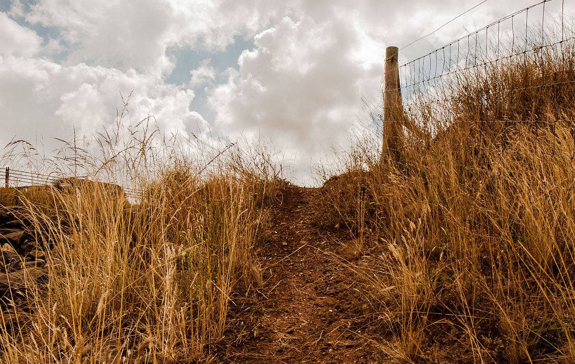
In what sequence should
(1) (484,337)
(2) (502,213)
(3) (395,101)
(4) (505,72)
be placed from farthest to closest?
(3) (395,101), (4) (505,72), (2) (502,213), (1) (484,337)

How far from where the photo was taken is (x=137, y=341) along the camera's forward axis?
2.94 metres

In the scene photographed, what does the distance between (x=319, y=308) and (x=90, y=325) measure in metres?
2.03

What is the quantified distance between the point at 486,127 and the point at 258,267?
2.95m

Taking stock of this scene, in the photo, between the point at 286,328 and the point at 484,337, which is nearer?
the point at 484,337

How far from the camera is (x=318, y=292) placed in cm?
425

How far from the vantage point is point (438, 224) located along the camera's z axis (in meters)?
3.78

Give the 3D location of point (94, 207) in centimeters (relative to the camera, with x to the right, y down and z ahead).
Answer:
(-154, 23, 374)

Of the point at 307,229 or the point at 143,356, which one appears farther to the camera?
the point at 307,229

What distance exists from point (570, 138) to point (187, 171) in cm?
395

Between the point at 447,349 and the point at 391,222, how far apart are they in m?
2.00

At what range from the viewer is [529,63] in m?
5.26

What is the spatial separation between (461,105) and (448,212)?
96.7 inches

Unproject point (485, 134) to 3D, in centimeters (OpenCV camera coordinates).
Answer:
(212, -49, 460)

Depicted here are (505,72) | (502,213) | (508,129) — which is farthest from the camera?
(505,72)

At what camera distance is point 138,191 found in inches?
170

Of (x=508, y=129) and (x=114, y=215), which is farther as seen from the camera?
(x=508, y=129)

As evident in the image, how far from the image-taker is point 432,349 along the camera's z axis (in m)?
2.70

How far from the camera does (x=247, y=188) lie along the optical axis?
6.25 meters

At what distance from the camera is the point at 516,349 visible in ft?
7.47

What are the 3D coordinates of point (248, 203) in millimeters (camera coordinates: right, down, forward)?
(-481, 299, 5815)

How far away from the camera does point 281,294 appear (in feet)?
13.9

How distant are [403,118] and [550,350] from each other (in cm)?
435
